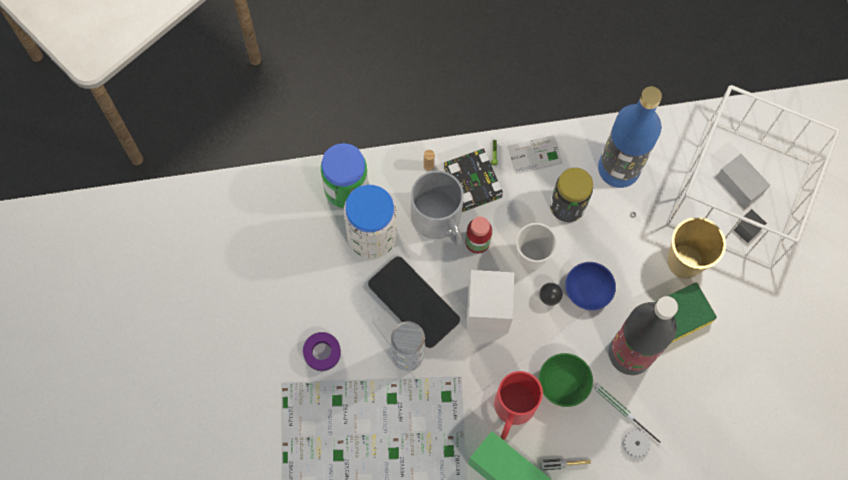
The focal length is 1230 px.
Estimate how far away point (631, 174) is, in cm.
209.4
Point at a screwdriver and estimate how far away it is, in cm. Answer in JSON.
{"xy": [560, 463], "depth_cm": 198.8}
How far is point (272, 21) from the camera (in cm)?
307.3
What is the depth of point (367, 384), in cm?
203.9
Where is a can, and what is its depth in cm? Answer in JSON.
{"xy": [407, 346], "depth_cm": 192.3}
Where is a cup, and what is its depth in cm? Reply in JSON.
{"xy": [695, 247], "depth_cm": 211.2}
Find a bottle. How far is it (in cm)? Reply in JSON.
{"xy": [631, 141], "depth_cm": 197.1}
